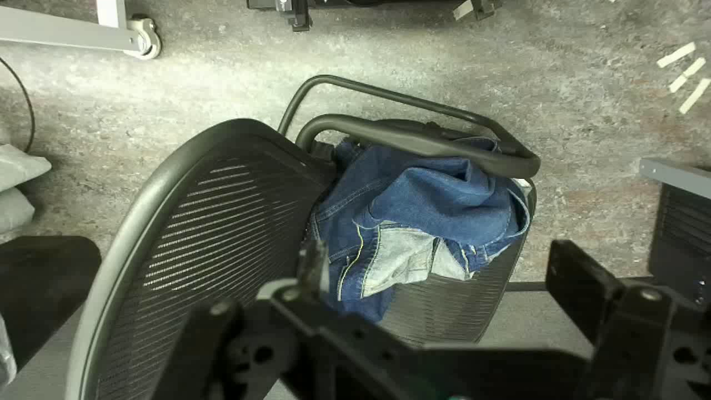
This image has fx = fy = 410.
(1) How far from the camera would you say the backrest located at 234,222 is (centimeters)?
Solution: 46 cm
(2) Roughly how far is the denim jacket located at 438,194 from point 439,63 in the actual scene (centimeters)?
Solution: 71 cm
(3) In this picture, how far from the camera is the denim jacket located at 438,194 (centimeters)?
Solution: 57 cm
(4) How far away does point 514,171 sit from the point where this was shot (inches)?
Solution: 24 in
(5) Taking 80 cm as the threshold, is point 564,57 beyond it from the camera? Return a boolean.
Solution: true
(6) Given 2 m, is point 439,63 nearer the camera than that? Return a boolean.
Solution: true
